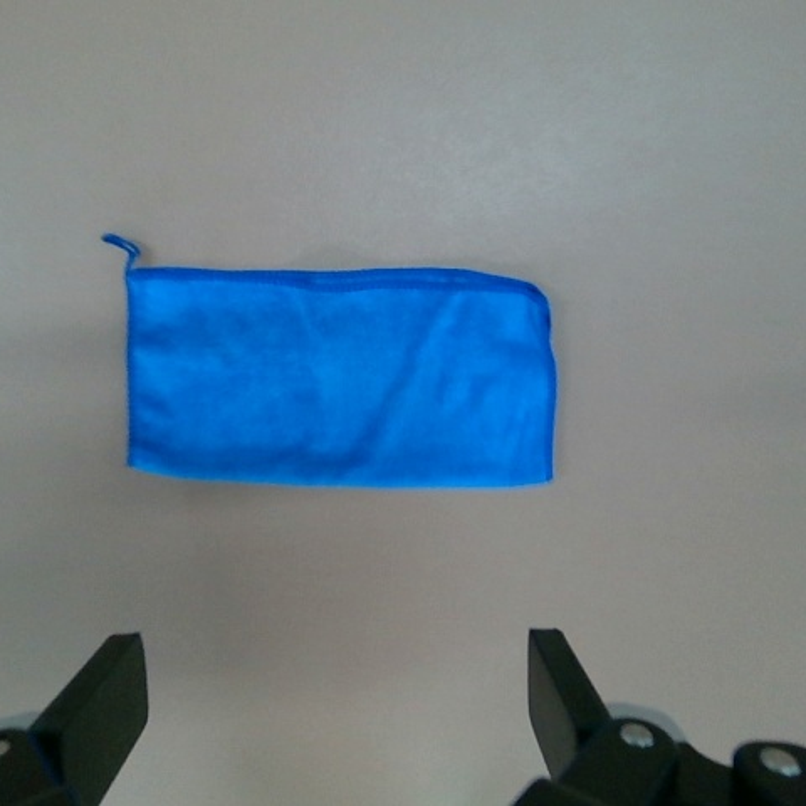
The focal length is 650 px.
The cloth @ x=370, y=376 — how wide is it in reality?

~5.9 inches

